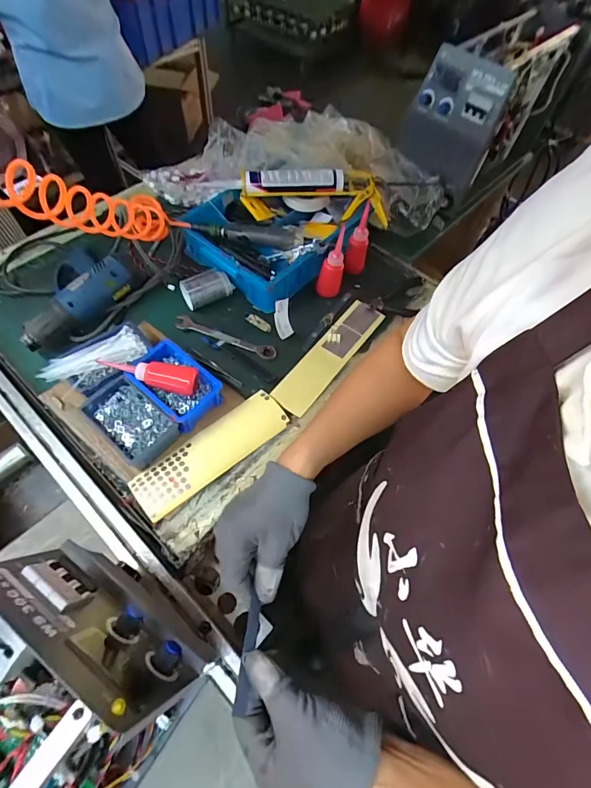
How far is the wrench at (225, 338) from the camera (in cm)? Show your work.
Edges: (176, 320), (276, 355)
True span across the view ≈ 20.8 cm
Apparent span = √((276 − 176)² + (355 − 320)²) = 106 px
Focal length ≈ 390 px
Depth = focal length × true span / apparent span = 390 × 20.8 / 106 = 76.5 cm
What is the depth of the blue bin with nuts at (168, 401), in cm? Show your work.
Edges: (147, 353), (208, 412)
True span across the view ≈ 14.7 cm
Apparent span = √((208 − 147)² + (412 − 353)²) = 85 px
Depth = focal length × true span / apparent span = 390 × 14.7 / 85 = 67.4 cm
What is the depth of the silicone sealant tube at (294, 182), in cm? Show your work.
Edges: (243, 181), (345, 181)
True span across the view ≈ 22.2 cm
Apparent span = 345 − 243 = 102 px
Depth = focal length × true span / apparent span = 390 × 22.2 / 102 = 84.9 cm
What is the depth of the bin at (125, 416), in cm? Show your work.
Edges: (100, 387), (161, 454)
True span across the view ≈ 14.8 cm
Apparent span = √((161 − 100)² + (454 − 387)²) = 91 px
Depth = focal length × true span / apparent span = 390 × 14.8 / 91 = 63.4 cm
